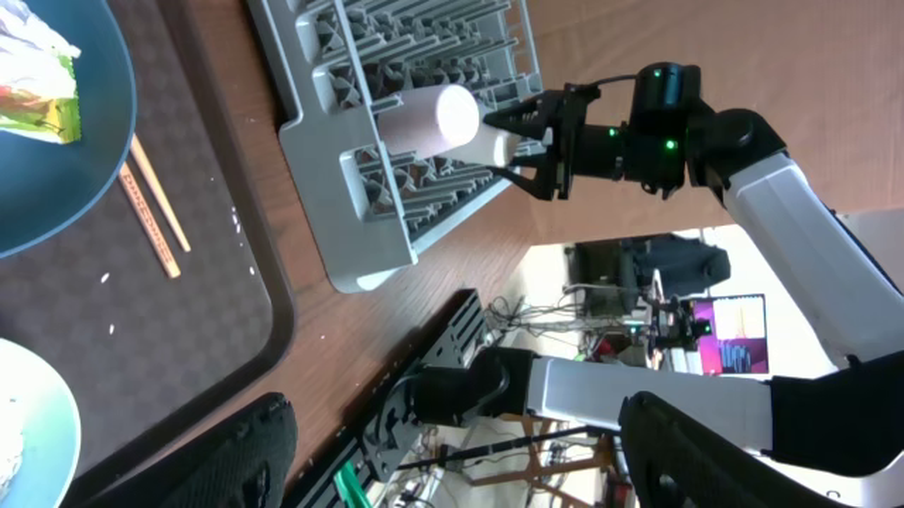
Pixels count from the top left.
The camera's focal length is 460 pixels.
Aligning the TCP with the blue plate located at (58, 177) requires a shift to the left.
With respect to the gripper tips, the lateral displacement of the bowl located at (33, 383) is 210 mm left.
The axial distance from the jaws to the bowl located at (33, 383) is 104 mm.
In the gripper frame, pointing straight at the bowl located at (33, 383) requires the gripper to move down.
